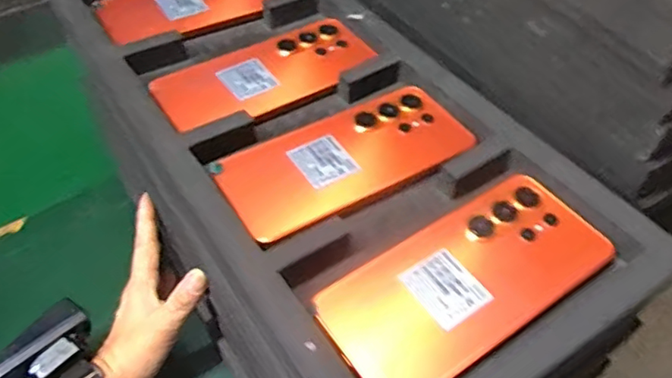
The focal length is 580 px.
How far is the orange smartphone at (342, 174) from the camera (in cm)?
39.0
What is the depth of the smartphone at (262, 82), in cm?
44.6
